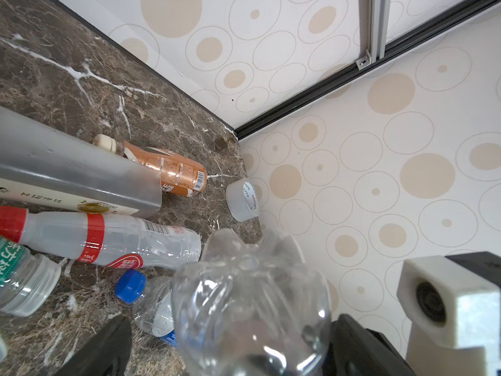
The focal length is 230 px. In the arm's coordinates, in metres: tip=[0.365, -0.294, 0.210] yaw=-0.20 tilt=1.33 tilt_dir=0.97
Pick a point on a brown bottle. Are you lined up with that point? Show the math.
Brown bottle: pixel (182, 172)
Where the gripper would land if lowered straight down: (15, 355)
Error right in the image ≈ 0.088 m
Error up in the image ≈ 0.219 m
Image right, in the arm's axes = (cos(yaw), sin(yaw)) = (cos(-0.20), sin(-0.20)) = (0.980, -0.199)
Image up, in the arm's axes = (-sin(yaw), cos(yaw)) = (0.199, 0.980)
Move = error right × image right + error up × image up = 0.088 × (0.980, -0.199) + 0.219 × (0.199, 0.980) = (0.130, 0.197) m
Goal = tip + move = (0.365, -0.294) + (0.130, 0.197) = (0.495, -0.097) m
Distance to move = √(0.130² + 0.197²) = 0.236 m
Lined up (within 0.02 m)? 0.236 ≥ 0.02, so no
